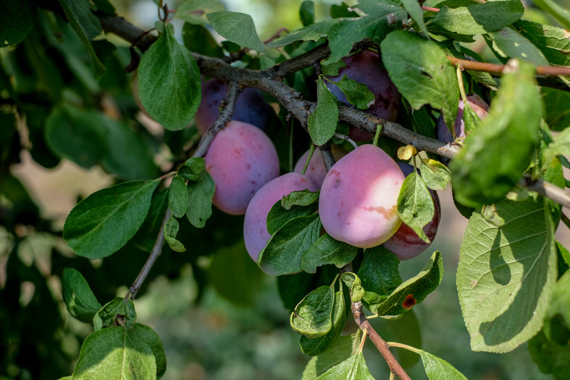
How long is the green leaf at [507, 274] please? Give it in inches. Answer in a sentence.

That's around 2.7 inches.

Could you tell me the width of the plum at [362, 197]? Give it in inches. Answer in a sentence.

My estimate is 1.4 inches.

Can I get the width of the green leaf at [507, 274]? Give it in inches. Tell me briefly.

About 1.7 inches across.

